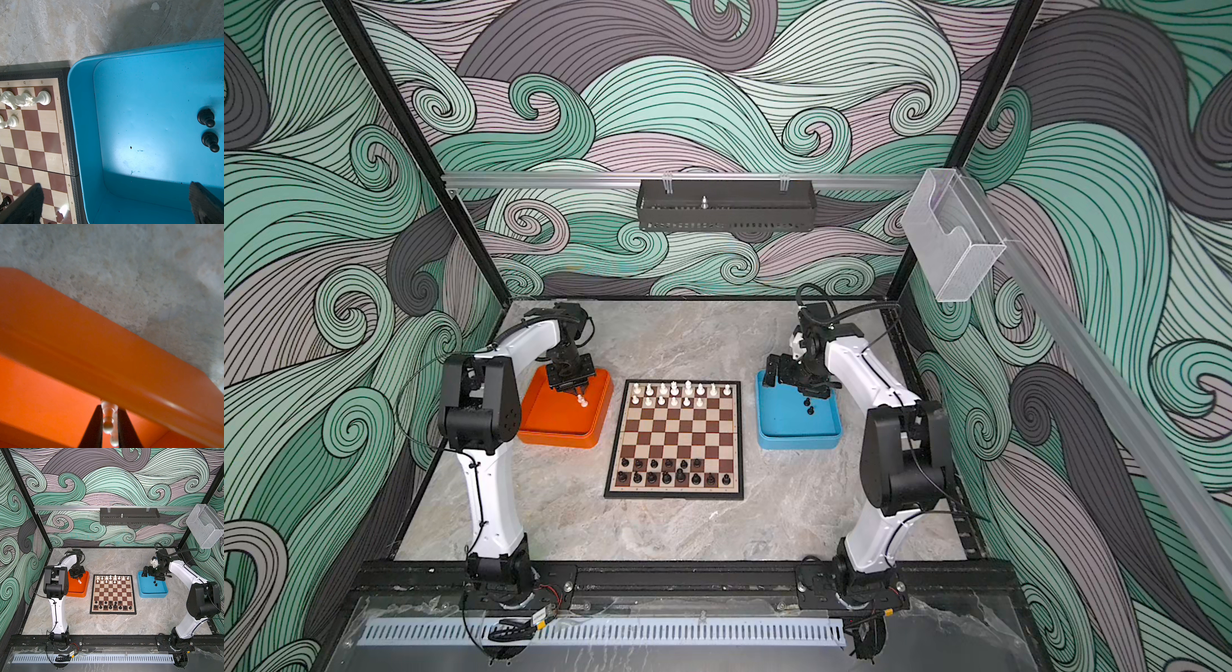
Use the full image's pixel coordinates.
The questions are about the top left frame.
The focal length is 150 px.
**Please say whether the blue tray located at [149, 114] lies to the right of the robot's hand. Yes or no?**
Yes.

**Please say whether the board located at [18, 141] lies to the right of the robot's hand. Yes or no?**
No.

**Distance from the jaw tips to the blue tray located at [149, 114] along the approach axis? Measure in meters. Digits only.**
0.092

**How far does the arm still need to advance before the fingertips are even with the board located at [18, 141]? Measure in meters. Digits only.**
0.129

